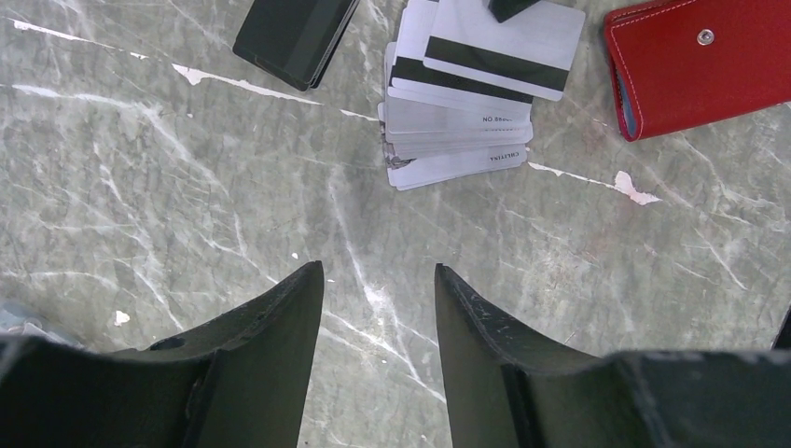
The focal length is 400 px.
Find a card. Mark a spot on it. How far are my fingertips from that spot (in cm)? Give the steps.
Where the fingertips would meet: at (377, 274), depth ≈ 14.9 cm
Card: at (473, 51), depth ≈ 24.2 cm
Ahead = object depth - fingertip depth = 24.2 - 14.9 = 9.3 cm
Right of the fingertips ≈ 5.4 cm
Down from the fingertips ≈ -12.3 cm
Distance = √(ahead² + right² + down²) = √(9.3² + 5.4² + (-12.3)²) = 16.3 cm
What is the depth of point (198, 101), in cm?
26.5
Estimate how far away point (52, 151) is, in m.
0.274
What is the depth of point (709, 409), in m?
0.031
